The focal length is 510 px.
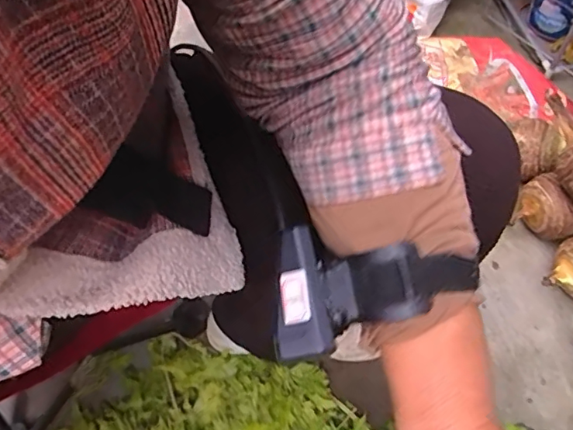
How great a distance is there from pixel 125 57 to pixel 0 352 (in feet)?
0.599

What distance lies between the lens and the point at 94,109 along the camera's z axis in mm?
201

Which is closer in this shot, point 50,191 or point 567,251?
point 50,191

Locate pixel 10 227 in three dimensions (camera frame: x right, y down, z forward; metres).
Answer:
(-0.104, 0.004, 0.207)

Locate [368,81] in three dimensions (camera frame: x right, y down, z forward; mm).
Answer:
(43, -69, 259)

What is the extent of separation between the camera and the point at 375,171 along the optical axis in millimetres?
260

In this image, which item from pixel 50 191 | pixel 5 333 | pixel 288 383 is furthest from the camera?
pixel 288 383

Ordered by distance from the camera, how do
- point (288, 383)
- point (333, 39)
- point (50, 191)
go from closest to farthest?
point (50, 191) → point (333, 39) → point (288, 383)

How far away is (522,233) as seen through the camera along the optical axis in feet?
2.537

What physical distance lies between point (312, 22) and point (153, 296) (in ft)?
0.560

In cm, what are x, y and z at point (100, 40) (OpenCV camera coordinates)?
(-6.5, -6.2, 18.6)

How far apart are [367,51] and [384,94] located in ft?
0.077

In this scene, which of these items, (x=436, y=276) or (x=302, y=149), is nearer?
(x=436, y=276)

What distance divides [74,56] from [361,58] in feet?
0.450

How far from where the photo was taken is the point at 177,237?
0.314 m

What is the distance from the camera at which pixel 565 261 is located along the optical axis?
26.69 inches

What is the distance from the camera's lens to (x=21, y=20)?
17.3cm

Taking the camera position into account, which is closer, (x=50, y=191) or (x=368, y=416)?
(x=50, y=191)

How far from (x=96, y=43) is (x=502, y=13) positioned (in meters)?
1.048

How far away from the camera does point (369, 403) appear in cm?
65.1

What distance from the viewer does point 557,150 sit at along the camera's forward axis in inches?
29.65

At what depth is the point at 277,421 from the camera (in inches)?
23.44

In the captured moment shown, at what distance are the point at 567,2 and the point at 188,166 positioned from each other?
90.3 centimetres
